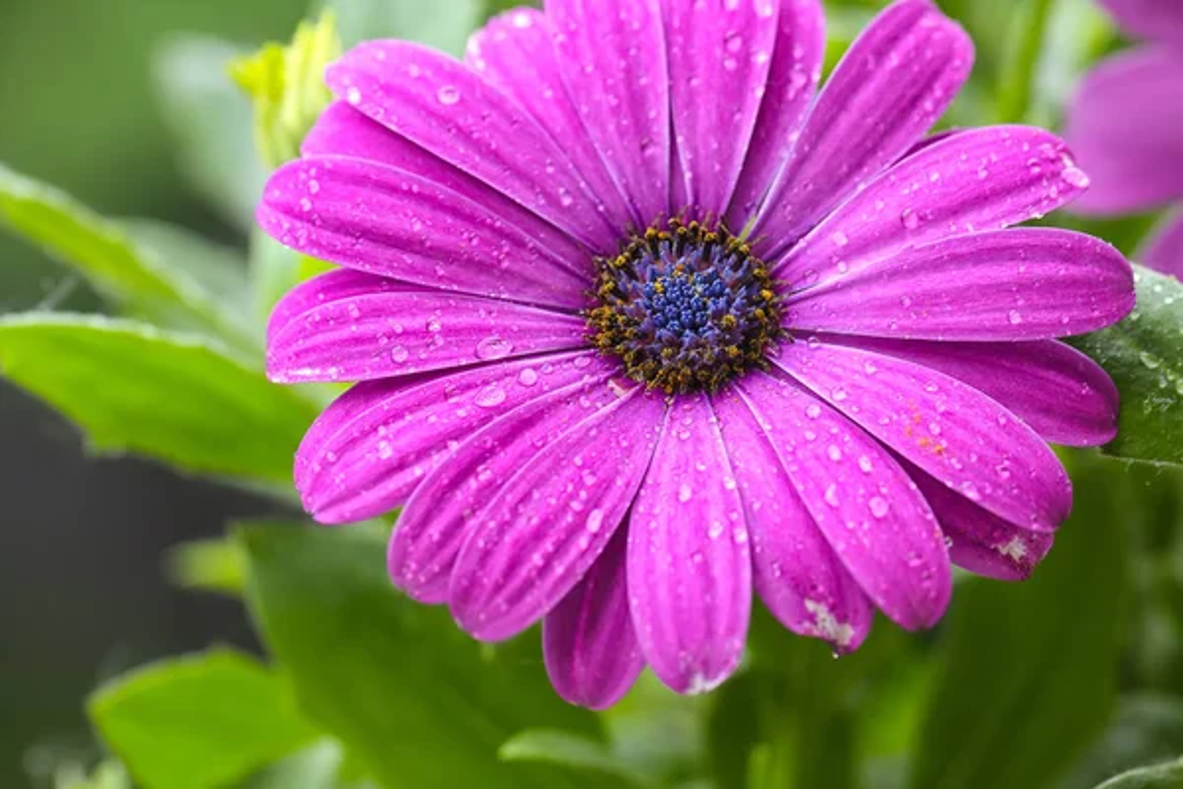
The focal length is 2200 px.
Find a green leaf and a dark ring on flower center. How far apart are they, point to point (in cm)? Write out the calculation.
Green leaf: pixel (211, 125), depth ≈ 24.9 cm
Dark ring on flower center: pixel (685, 308), depth ≈ 17.6 cm
Difference across the image ≈ 5.6 cm
Depth difference = 24.9 − 17.6 = 7.3 cm
Total distance = √(difference across the image² + depth difference²) = √(5.6² + 7.3²) = 9.2 cm
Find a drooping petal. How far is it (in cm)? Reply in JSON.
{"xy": [978, 290], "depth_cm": 14.9}
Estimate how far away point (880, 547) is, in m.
0.14
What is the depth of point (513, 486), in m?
0.15
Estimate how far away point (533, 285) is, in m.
0.16
